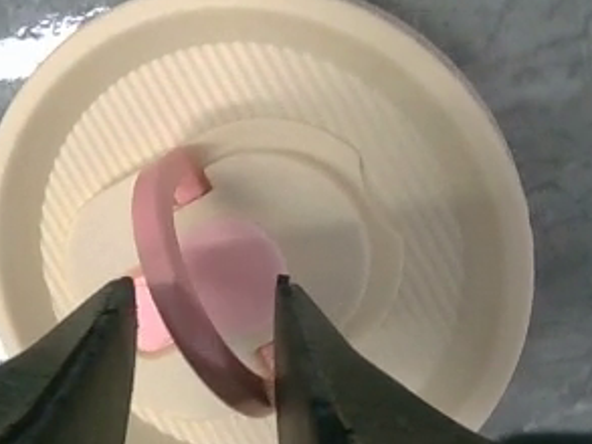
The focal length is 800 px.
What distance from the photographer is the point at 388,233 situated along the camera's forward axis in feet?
0.508

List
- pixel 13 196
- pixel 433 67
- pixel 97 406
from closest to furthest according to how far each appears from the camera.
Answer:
pixel 97 406, pixel 433 67, pixel 13 196

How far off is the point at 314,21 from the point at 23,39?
0.242 ft

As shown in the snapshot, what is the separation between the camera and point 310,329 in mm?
115

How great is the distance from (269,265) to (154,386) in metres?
0.038

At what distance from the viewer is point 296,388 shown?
10.1cm

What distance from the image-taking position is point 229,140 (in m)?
0.155

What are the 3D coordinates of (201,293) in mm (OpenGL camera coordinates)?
(-19, -14, -157)

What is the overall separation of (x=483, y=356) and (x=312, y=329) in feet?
0.169

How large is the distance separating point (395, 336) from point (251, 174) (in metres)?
0.043

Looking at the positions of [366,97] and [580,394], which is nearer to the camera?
[366,97]

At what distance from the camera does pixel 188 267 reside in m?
0.157

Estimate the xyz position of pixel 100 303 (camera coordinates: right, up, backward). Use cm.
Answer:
(-3.2, -1.3, -12.8)

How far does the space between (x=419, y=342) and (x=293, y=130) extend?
0.049 m

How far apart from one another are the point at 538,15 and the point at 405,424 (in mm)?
103

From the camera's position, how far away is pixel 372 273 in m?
0.158

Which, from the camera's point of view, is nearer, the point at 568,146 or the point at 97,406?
the point at 97,406

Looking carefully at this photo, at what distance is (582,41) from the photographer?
15.7 cm

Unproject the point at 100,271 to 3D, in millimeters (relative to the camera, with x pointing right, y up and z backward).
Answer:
(-42, -10, -166)

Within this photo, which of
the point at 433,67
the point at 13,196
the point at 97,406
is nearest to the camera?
the point at 97,406

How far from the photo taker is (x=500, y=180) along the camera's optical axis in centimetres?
14.3

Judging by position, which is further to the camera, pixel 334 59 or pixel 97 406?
pixel 334 59

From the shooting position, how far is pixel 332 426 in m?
0.081
